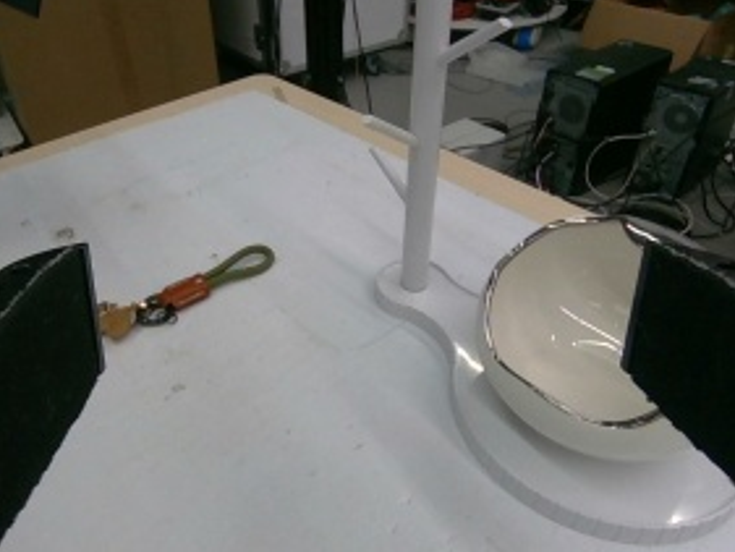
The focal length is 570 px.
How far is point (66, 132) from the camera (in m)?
2.03
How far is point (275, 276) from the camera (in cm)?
47.4
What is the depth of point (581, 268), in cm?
34.1
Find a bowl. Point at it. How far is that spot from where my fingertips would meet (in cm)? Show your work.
Where the fingertips would meet: at (344, 275), depth ≈ 11.2 cm
Bowl: at (561, 289), depth ≈ 34.9 cm
Forward = object depth − fingertip depth = 34.9 − 11.2 = 23.7 cm
Right of the fingertips ≈ 15.2 cm
Down from the fingertips ≈ 2.2 cm
Straight-line distance = √(forward² + right² + down²) = √(23.7² + 15.2² + 2.2²) = 28.2 cm
